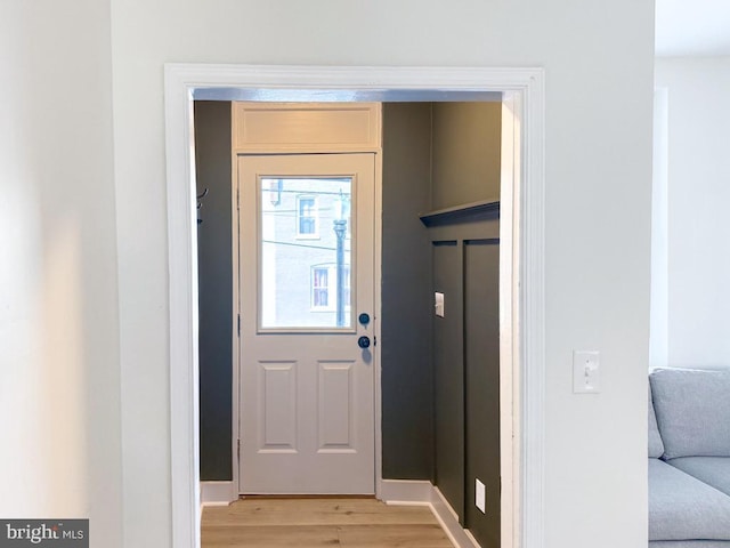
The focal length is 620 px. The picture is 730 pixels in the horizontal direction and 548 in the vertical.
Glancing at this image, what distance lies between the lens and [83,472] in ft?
4.60

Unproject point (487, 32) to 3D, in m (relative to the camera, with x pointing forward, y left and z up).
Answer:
(1.73, -0.35, 0.68)

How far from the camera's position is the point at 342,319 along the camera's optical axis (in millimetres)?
3742

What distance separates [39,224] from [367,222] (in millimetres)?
2602

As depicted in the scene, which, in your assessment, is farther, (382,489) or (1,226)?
(382,489)

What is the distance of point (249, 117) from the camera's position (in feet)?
12.0

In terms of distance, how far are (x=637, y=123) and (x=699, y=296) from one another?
1.92 metres

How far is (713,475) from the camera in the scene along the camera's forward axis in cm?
268

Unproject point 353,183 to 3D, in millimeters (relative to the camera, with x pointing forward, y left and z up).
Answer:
(3688, 72, 544)

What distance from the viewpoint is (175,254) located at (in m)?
1.68

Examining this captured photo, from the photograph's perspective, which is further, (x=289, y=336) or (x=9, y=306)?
(x=289, y=336)

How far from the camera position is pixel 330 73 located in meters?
1.69

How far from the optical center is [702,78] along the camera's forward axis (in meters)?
3.26

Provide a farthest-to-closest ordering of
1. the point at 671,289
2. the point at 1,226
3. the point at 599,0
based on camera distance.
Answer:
the point at 671,289 → the point at 599,0 → the point at 1,226

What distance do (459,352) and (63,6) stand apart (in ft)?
7.44

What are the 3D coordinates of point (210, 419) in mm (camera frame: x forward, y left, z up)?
(3699, 930, -875)

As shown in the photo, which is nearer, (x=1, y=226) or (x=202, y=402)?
(x=1, y=226)

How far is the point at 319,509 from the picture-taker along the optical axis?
357 cm

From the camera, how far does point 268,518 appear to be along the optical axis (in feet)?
11.3

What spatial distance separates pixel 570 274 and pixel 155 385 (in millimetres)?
1214

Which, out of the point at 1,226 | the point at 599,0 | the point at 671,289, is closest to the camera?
the point at 1,226

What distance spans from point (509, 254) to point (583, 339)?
33 cm

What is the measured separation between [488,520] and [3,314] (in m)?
2.20
